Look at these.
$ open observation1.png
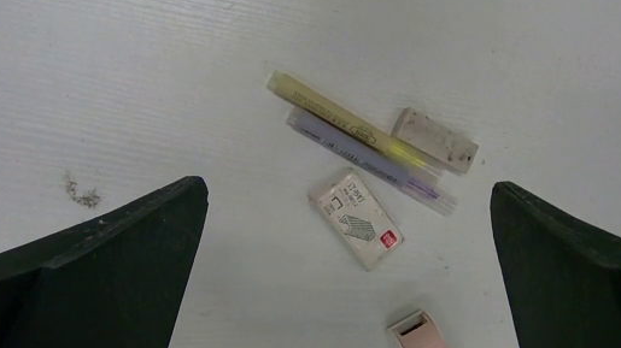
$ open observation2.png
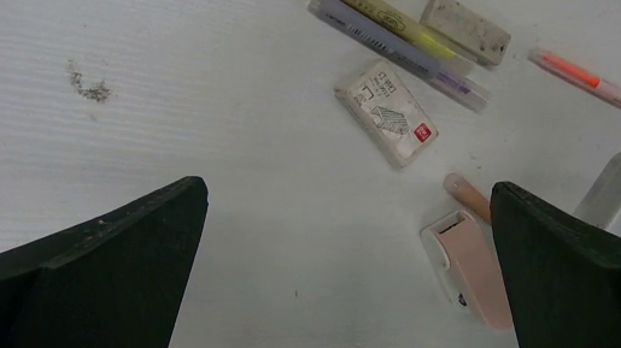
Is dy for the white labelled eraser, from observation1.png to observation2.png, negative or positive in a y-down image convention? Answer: negative
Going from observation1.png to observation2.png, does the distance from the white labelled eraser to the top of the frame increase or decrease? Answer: decrease
